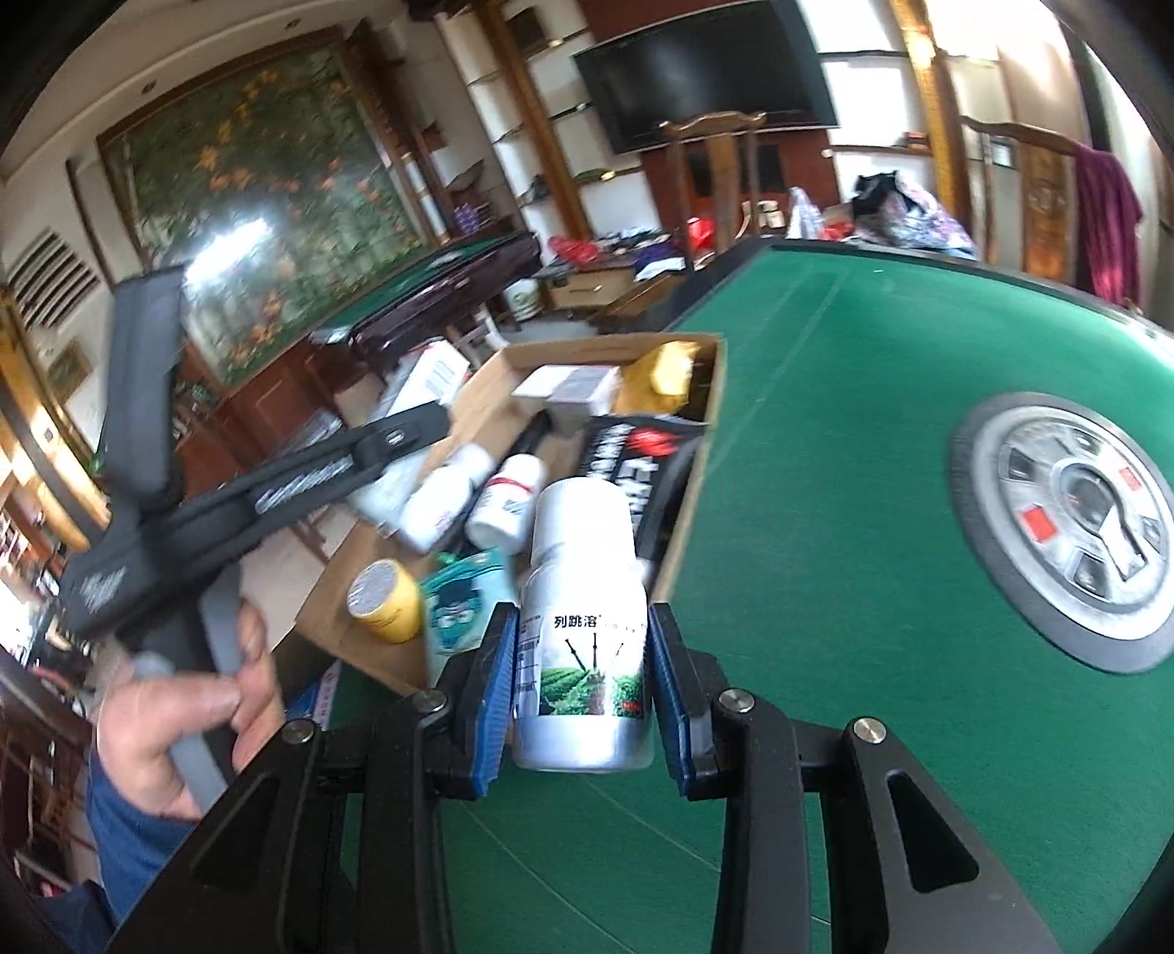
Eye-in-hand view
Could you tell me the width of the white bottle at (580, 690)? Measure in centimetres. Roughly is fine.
3

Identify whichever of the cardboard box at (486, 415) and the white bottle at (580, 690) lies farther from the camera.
cardboard box

